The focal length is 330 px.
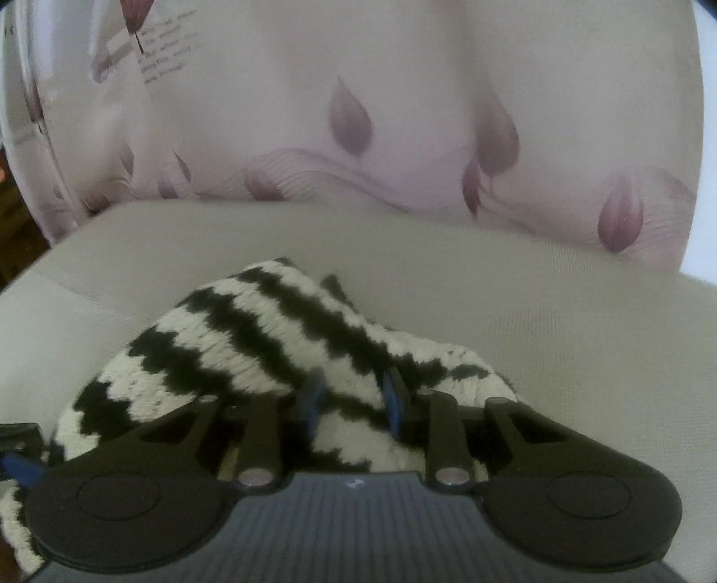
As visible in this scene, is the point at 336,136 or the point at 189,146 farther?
the point at 189,146

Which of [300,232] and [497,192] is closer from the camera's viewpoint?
[497,192]

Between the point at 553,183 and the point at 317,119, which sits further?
the point at 317,119

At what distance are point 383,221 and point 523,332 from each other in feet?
0.657

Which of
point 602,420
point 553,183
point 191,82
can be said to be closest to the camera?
point 602,420

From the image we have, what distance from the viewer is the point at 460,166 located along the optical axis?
0.303m

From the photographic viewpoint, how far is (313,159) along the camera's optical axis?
365 millimetres

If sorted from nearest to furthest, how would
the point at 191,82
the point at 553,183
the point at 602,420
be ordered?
the point at 602,420 → the point at 553,183 → the point at 191,82

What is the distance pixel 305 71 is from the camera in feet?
0.964

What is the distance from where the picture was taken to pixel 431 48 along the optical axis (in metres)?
0.235

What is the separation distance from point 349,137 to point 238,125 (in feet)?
0.480

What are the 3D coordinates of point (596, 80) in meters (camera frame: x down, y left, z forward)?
(-0.180, -0.195, 0.175)

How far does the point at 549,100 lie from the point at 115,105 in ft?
2.169

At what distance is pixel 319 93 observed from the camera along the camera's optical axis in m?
0.307

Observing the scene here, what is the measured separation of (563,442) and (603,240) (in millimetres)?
298

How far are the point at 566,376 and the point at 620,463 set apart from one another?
0.501 ft

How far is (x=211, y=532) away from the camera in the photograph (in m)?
0.043

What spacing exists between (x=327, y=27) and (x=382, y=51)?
6.5cm

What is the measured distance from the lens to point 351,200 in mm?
384

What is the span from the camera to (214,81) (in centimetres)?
31.9

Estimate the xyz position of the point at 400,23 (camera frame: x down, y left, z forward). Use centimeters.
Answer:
(-25.4, -4.1, 22.8)

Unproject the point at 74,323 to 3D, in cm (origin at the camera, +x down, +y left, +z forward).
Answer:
(2.3, 30.3, 26.8)

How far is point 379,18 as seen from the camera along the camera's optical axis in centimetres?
23.1
